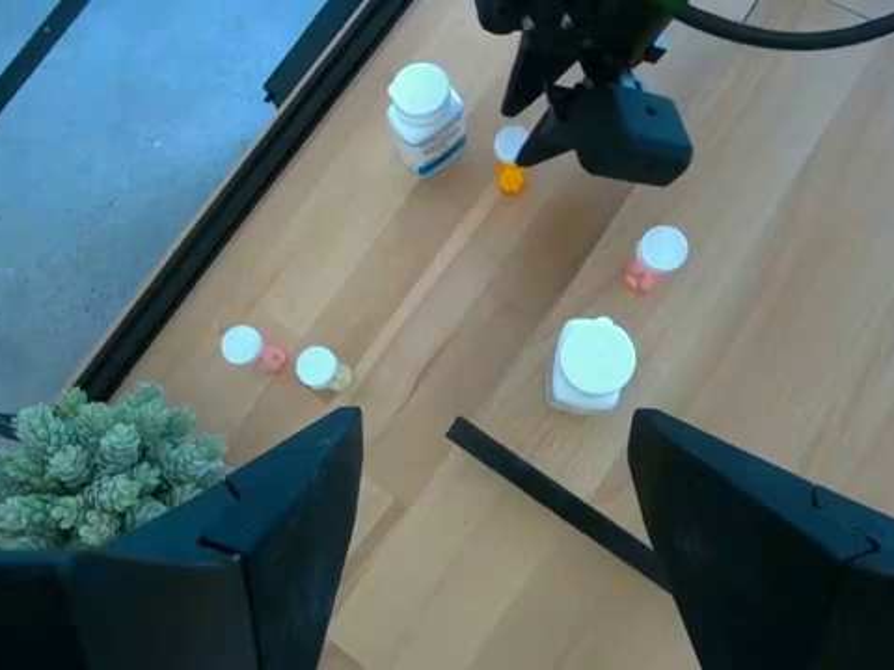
Tell me how much farther the gripper must advance to line up with the white medicine bottle seen at (427, 114). Measure in inches.
Answer: 13.2 inches
How deep is the plant relative to the fingertips, in the gripper's pointing direction, in inches?
Answer: 7.5 inches
Along the approach axis only, how far from the fingertips to the white cap seen at (596, 360), in inches?
Answer: 7.7 inches
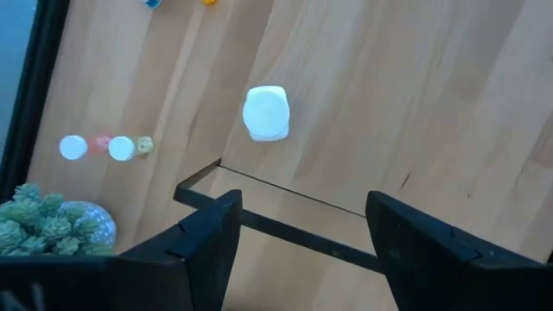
Tell me how much farther the gripper must advance to line up with the bottle seen at (127, 147). Measure in inches.
Answer: 7.9 inches
How deep is the green plant relative to the fingertips, in the gripper's pointing direction, in inches?
Answer: 5.5 inches
Along the approach axis only, how far from the fingertips to the white cap seen at (73, 146), in inches?
Answer: 7.8 inches
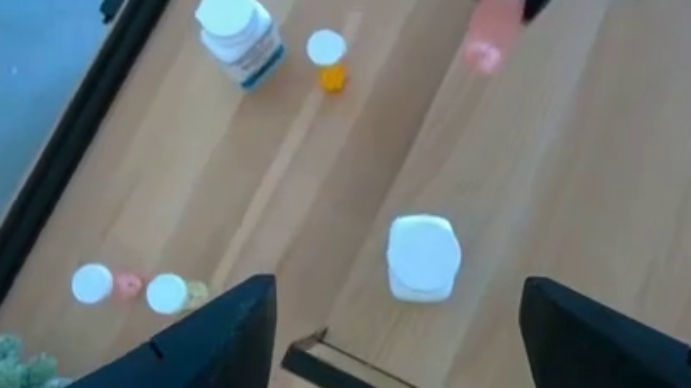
Tell me how much farther the gripper must advance to line up with the white medicine bottle seen at (239, 35). Measure in inches.
Answer: 12.0 inches
How deep is the white cap seen at (92, 281) relative to the fingertips, in the gripper's pointing direction, in inches?
Answer: 9.6 inches
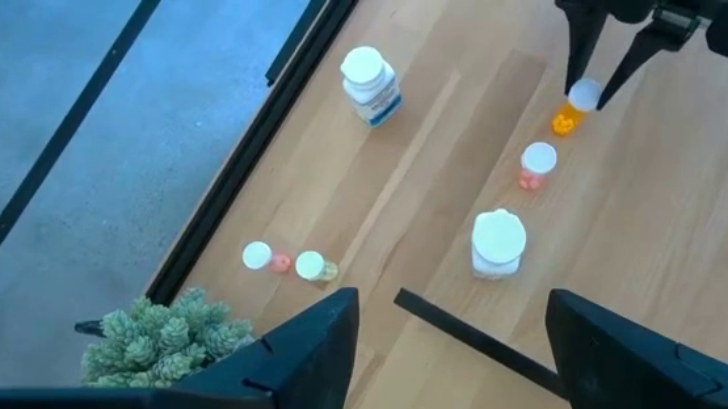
Tell me how much farther the gripper must advance to line up with the small white-capped bottle seen at (371, 80). Measure in inches.
Answer: 13.3 inches
How deep is the plant relative to the fingertips, in the gripper's pointing direction, in inches?
Answer: 7.4 inches
